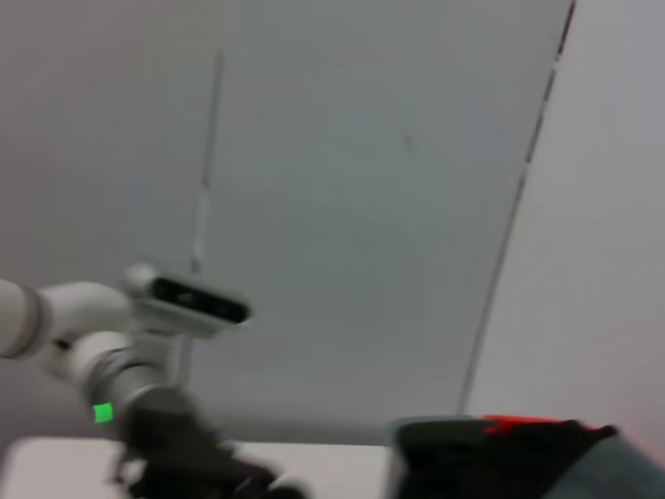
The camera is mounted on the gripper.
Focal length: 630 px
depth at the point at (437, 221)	0.821 meters
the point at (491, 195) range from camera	0.824 meters
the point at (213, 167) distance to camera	0.732 meters
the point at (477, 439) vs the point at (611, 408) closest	The point at (477, 439)
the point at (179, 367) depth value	0.810 meters
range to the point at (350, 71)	0.727 meters
